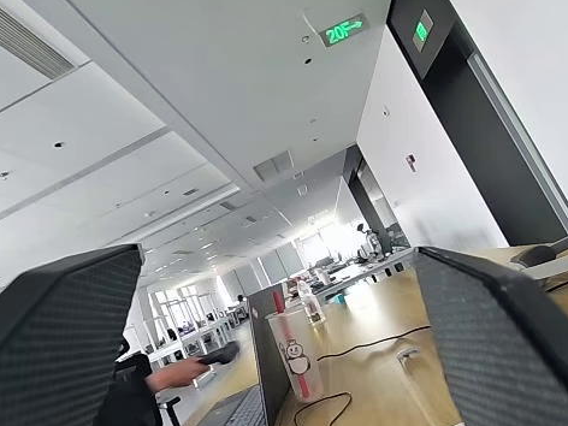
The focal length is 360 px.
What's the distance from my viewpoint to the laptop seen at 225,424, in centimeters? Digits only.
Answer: 73.2
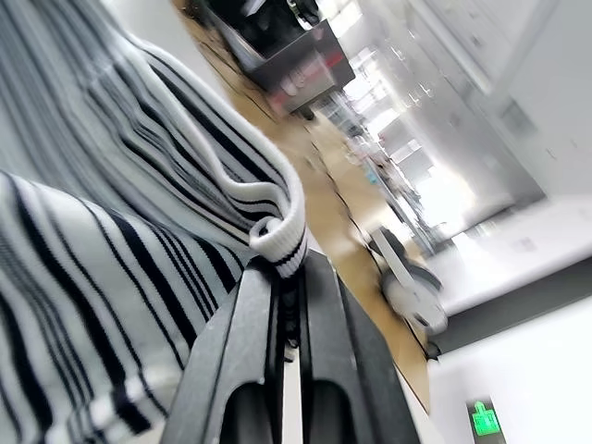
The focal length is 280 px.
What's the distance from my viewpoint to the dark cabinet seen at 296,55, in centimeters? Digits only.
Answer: 72.5
